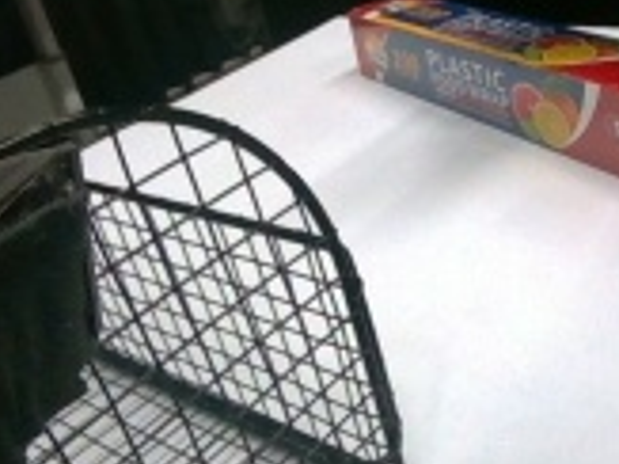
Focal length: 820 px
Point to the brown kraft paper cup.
Not in view.
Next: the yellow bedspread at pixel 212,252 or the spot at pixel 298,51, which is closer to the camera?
Not in view.
Where in the image do you see the box, and how far from the camera (in cm)?
567,96, 42.5 cm
